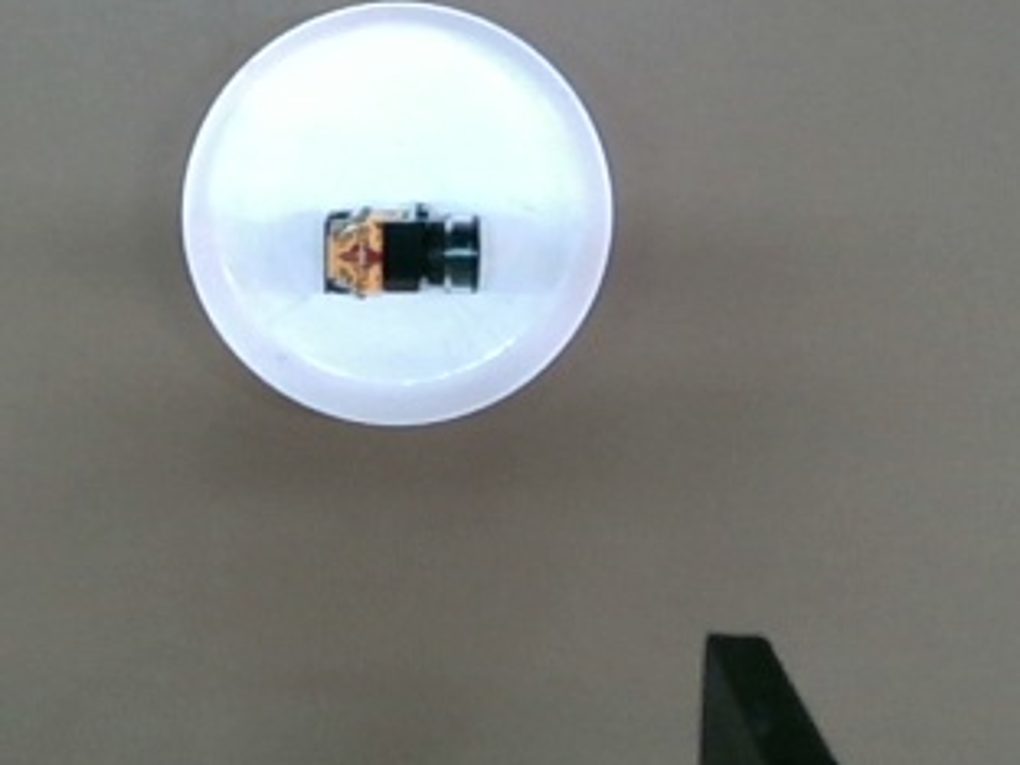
<question>What's the minimum gripper opening that fits around the plate?</question>
<answer>about 185 millimetres</answer>
<question>I need the actual distance from the switch at pixel (397, 253) to the plate at pixel (403, 83), not the on-screen one.</question>
<answer>about 73 millimetres</answer>
